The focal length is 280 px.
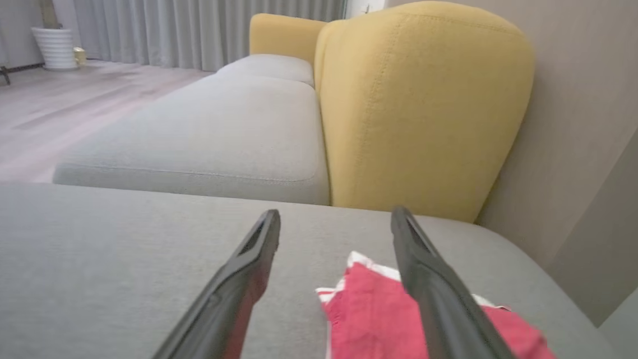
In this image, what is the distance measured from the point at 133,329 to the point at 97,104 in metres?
2.281

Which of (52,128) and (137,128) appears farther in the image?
(52,128)

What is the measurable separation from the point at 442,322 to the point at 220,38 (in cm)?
392.5

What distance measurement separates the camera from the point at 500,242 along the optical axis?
42.2 centimetres

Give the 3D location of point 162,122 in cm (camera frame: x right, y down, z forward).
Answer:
(-37.8, -13.9, 69.2)

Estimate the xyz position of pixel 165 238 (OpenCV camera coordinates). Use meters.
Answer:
(-0.173, 0.066, 0.314)

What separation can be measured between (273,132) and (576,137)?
61.1 centimetres

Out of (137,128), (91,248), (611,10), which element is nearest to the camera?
(91,248)

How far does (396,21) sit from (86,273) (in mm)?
514

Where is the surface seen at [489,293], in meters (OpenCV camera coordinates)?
(0.195, 0.130, 0.297)

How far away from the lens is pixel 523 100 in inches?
17.75

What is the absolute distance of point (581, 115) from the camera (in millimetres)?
393

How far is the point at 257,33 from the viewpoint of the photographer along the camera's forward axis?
261.7 centimetres

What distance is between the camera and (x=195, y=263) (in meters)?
0.283

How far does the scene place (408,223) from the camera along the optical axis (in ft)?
0.313

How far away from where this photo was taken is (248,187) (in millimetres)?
559

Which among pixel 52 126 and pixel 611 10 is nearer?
pixel 611 10

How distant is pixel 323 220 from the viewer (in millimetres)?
392

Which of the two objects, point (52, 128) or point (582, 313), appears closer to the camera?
point (582, 313)

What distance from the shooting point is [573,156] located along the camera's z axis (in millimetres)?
400

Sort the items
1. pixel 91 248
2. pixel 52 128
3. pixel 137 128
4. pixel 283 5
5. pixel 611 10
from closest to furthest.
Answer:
1. pixel 91 248
2. pixel 611 10
3. pixel 137 128
4. pixel 52 128
5. pixel 283 5

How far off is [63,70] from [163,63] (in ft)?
3.299

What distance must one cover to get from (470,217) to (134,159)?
2.273 feet
